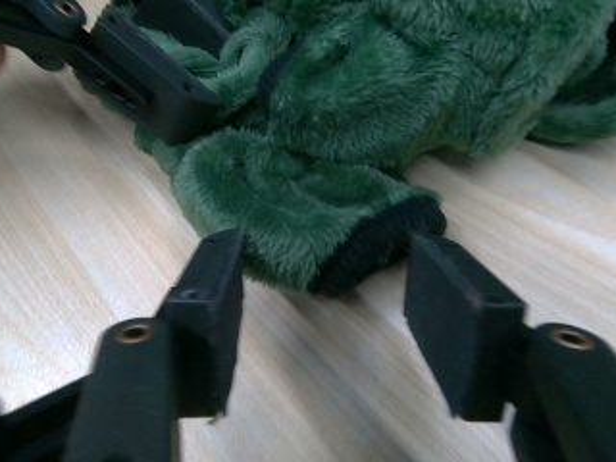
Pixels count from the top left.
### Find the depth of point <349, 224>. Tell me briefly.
Measured from the camera, point <349, 224> is 11.4 cm away.

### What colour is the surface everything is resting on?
It is a pale beige with a light wood grain.

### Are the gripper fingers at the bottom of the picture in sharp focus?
No, they look rather blurry.

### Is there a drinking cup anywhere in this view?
No, there isn't.

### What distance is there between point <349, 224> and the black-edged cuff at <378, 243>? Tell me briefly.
Measured point to point, point <349, 224> and the black-edged cuff at <378, 243> are 1.3 cm apart.

